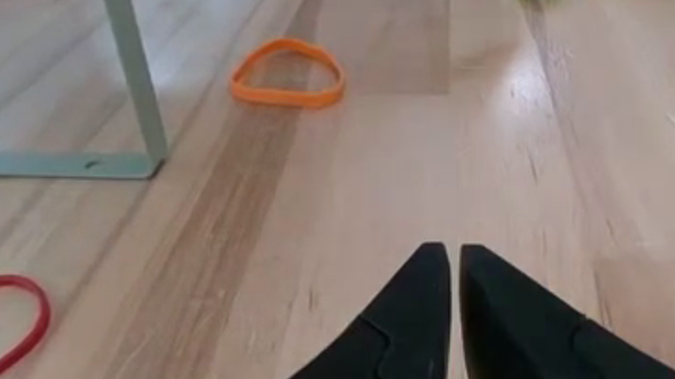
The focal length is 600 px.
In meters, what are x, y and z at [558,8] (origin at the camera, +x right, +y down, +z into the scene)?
(0.133, -0.109, 0.345)

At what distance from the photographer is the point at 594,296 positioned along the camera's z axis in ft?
0.572

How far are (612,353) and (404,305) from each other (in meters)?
0.027

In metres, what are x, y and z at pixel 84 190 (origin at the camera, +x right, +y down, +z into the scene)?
(-0.095, 0.000, 0.240)

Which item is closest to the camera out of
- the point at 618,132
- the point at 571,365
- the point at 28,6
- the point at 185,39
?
the point at 571,365

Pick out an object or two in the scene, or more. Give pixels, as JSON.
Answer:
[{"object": "orange band", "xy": [287, 75]}]

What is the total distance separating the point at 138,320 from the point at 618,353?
0.503 ft

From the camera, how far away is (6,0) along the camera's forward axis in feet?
1.373

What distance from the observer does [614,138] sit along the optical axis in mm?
236

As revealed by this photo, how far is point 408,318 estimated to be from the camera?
0.075 metres

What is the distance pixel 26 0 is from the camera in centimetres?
41.6

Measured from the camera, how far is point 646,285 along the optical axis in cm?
17.5

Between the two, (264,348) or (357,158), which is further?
(357,158)

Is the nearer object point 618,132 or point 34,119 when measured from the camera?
point 618,132

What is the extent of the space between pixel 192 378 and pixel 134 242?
64 mm

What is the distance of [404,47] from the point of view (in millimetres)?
317

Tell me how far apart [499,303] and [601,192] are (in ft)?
0.501

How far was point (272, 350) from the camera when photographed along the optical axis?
0.172 m
